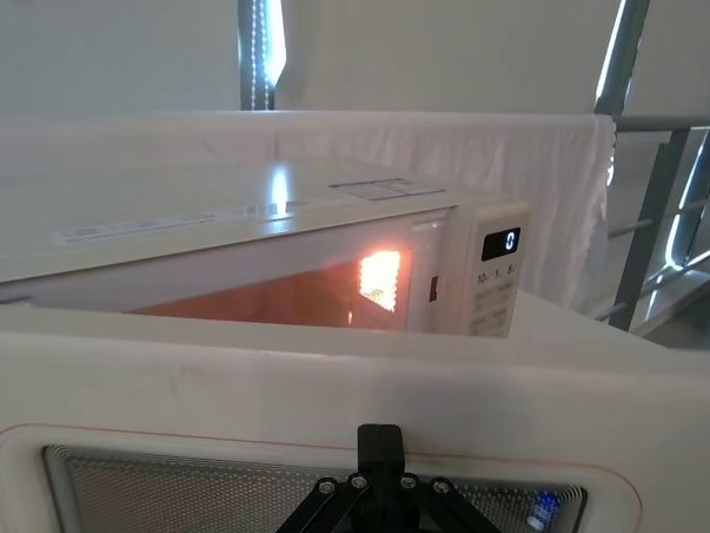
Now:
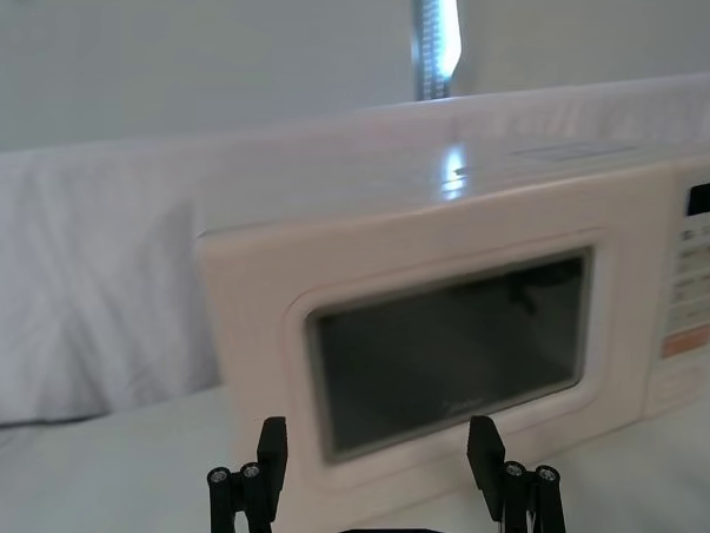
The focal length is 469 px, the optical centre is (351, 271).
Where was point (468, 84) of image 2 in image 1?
[293, 93]
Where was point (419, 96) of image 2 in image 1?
[244, 100]
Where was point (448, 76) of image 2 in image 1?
[273, 83]
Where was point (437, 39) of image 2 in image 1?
[264, 44]
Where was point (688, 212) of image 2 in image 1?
[482, 258]
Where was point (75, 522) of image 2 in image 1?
out of view
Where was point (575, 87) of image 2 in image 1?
[393, 114]
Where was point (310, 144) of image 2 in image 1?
[108, 147]
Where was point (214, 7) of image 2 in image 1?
out of view
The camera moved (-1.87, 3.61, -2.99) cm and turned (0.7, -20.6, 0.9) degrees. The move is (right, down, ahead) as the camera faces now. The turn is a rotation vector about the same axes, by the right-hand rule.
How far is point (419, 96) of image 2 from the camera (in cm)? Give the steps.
Same point in image 1: (244, 100)
Lens distortion: small
Without the rotation = (244, 100) rotated by (-0.7, 20.6, -0.9) degrees = (412, 110)
Shift in y = 110 - 96 = 14 px
Pixels from centre = 110 - 271 = -161 px
Depth = (focal length * move down - pixels from centre * move ahead) / shift = (469 * 3.61 - (-161) * (-2.99)) / 14 = (1693.09 - 481.39) / 14 = 1211.7 / 14 = 86.5 cm
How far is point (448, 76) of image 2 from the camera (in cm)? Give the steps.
Same point in image 1: (273, 83)
Lens distortion: small
Without the rotation = (273, 83) rotated by (-0.7, 20.6, -0.9) degrees = (441, 89)
Shift in y = 89 - 76 = 13 px
Pixels from centre = 89 - 271 = -182 px
Depth = (focal length * move down - pixels from centre * move ahead) / shift = (469 * 3.61 - (-182) * (-2.99)) / 13 = (1693.09 - 544.18) / 13 = 1148.91 / 13 = 88.4 cm
